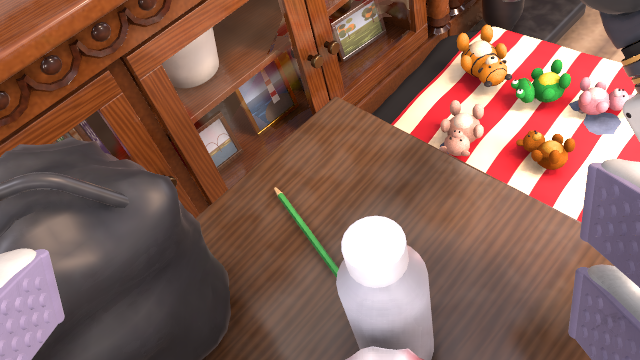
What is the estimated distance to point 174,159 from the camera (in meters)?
1.021

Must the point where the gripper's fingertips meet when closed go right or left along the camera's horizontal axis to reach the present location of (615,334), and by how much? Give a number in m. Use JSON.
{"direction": "right", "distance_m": 0.062}

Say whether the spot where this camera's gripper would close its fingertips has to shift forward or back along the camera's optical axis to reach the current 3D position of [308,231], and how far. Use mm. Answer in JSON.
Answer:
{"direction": "forward", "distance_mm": 522}

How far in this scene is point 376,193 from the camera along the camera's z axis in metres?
0.675

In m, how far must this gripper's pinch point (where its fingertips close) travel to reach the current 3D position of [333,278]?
0.493

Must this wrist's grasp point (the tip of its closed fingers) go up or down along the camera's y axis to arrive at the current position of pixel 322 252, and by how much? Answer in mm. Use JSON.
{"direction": "down", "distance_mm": 62}

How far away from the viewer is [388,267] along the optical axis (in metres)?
0.389

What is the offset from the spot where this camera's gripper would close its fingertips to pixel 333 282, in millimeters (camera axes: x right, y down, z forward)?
(15, 93, 482)

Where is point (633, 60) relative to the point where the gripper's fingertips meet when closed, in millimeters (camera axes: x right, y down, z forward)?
(205, -98, 232)

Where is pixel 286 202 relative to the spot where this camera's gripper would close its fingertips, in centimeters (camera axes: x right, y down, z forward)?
(-4.1, 0.8, 55.6)

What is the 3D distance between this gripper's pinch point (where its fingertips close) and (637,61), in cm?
32.3

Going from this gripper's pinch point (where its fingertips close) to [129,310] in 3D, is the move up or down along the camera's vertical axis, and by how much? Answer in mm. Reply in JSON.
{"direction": "down", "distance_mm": 87}

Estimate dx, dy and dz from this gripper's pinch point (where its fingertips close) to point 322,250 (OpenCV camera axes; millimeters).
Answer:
(3, 60, 502)

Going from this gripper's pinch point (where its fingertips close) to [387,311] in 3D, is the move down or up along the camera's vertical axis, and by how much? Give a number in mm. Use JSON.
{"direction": "down", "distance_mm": 79}

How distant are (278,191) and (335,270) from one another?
14.1 cm

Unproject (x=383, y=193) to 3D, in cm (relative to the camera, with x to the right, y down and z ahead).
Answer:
(7.7, 1.6, 67.3)

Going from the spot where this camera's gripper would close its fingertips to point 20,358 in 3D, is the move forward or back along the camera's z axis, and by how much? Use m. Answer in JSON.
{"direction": "back", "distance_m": 0.018}

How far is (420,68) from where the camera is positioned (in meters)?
1.304
